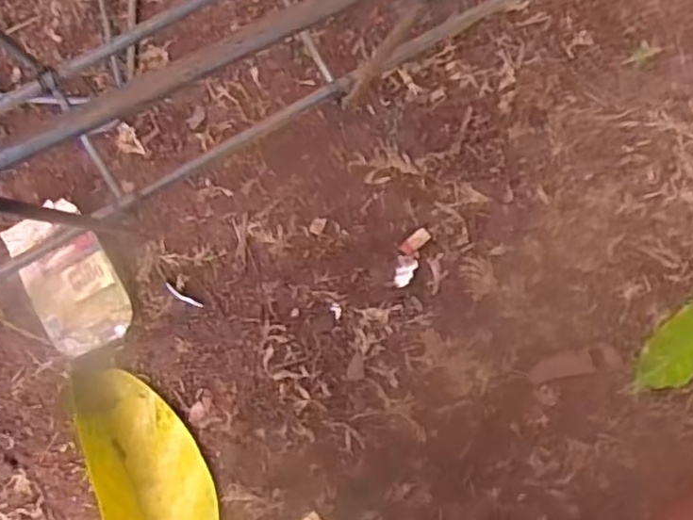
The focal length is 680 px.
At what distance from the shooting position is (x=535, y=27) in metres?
0.532

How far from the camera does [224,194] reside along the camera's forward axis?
0.495 metres

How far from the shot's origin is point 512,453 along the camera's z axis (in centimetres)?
50.6

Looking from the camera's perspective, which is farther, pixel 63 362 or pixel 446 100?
pixel 446 100

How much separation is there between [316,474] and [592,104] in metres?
0.336

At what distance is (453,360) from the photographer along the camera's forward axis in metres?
0.504

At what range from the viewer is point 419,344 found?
0.502 metres

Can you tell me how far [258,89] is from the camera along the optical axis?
0.504 m

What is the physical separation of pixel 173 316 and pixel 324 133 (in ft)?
0.574

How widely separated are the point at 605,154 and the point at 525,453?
224 mm

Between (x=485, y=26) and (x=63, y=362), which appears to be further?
(x=485, y=26)

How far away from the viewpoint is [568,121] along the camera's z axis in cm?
52.6

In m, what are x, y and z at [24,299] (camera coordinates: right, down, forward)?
(-0.239, 0.029, 0.475)

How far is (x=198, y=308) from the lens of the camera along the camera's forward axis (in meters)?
0.487

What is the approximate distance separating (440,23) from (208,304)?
26.7 centimetres

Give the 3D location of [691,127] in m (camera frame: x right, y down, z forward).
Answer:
(0.245, -0.094, 0.536)

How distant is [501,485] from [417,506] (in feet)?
0.204

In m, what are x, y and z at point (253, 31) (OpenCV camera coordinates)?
(-0.027, -0.065, 0.195)

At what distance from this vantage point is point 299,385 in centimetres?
48.8

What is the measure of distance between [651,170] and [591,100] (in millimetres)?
67
